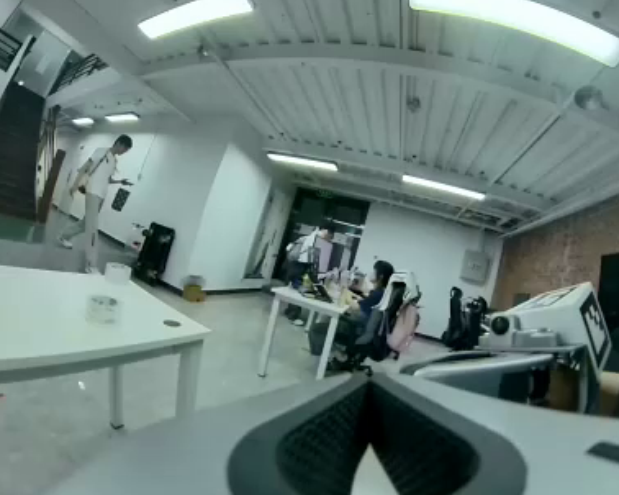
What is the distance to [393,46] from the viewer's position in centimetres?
146.3

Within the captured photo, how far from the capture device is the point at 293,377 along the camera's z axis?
1.86 m

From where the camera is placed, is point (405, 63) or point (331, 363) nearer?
point (405, 63)

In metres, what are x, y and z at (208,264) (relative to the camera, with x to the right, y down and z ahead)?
(-1.437, 0.236, 3.546)

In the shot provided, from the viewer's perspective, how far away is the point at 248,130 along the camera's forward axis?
351.1 centimetres

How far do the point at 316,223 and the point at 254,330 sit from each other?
7.273 feet

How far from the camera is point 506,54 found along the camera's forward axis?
1.05m

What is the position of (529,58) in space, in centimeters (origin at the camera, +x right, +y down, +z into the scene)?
(132.7, -128.0, 95.8)

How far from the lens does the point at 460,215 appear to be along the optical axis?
353.3cm

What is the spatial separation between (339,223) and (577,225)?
3445mm

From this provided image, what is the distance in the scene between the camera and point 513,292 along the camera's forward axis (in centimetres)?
275.6

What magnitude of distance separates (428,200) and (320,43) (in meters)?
2.94

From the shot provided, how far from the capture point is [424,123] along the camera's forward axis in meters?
2.19

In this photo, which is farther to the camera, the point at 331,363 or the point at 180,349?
the point at 331,363

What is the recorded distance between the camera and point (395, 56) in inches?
57.34

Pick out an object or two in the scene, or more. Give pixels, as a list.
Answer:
- tape [103,308]

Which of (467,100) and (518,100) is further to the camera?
(467,100)

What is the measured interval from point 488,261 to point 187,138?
16.771ft
